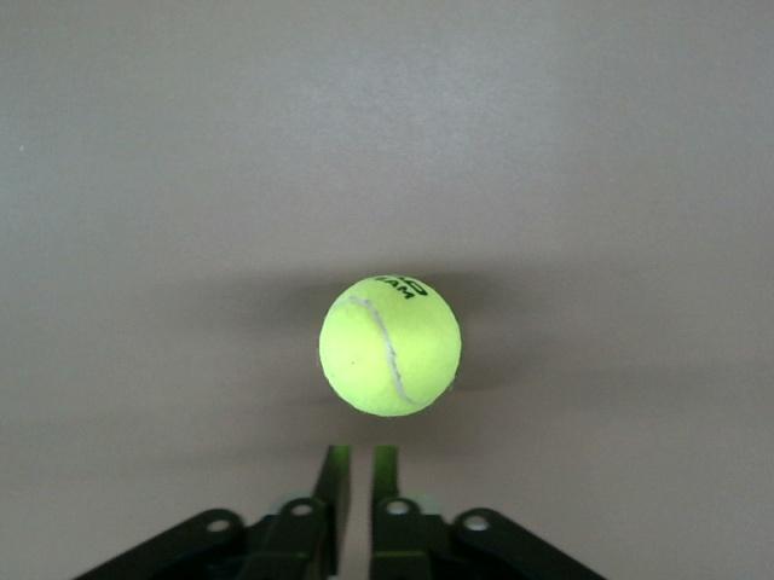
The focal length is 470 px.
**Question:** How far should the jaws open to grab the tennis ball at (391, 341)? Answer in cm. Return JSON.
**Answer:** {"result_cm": 6.3}

